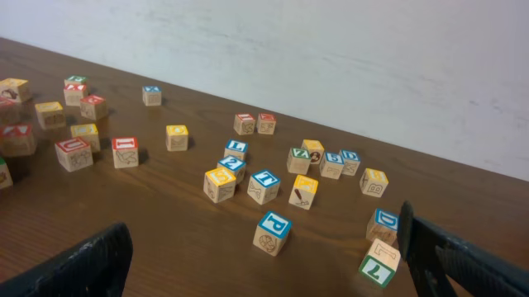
Toward which side of the image, left or right, must the green-edged block @ (374, 269) move to be horizontally centred?
Answer:
Left.
gripper right or left of the yellow block @ (306, 184)?
Answer:
Left.
If you start at the yellow block @ (306, 184) and move toward the green-edged block @ (374, 269) in the picture, do you go down or up?
Answer:
Down.
